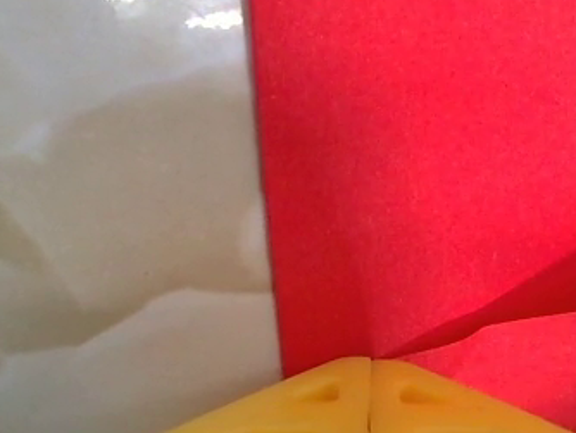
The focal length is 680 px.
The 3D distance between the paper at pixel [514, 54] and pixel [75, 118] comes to 2.2 in.
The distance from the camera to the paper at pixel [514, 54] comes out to 3.5 in.
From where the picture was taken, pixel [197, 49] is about 2.8 in away.
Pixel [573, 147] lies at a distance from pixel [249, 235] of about 2.1 in.
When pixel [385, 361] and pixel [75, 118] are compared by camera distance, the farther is pixel [385, 361].
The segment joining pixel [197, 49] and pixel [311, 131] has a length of 0.7 in.
